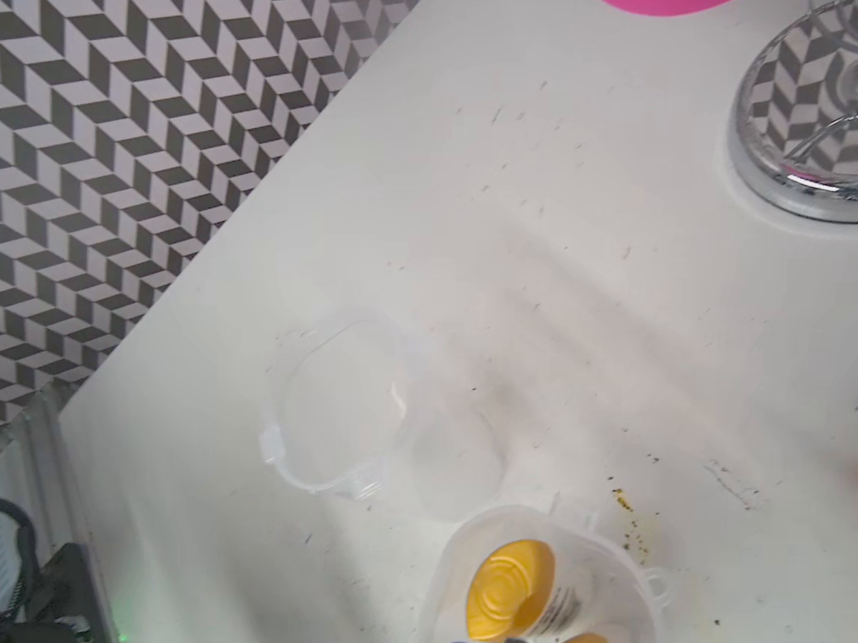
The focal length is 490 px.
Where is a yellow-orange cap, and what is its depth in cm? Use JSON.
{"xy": [509, 591], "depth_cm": 17.9}
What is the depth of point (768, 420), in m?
0.270
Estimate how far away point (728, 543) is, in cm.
25.9
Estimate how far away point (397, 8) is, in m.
0.554
